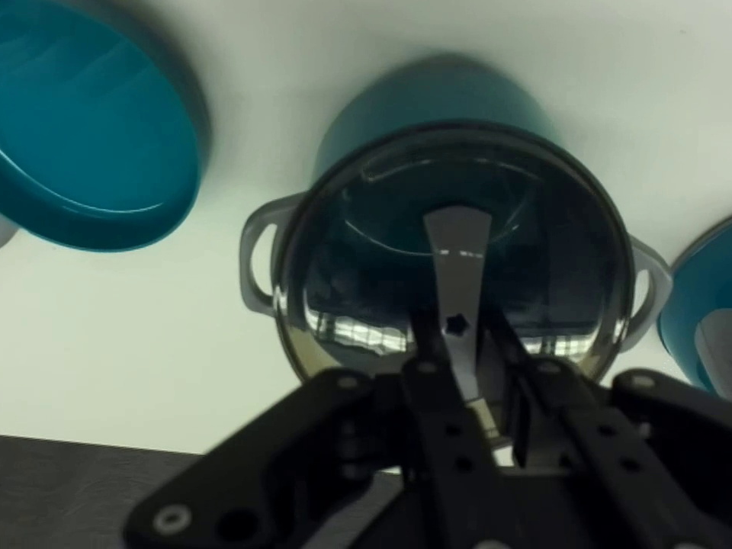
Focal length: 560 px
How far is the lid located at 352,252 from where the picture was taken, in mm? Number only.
174
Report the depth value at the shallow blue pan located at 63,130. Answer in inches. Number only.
9.9
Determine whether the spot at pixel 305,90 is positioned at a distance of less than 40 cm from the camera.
yes
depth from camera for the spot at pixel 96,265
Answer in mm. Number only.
305
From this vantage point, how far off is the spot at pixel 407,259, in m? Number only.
0.176
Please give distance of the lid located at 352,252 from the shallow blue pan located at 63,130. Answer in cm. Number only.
16.4
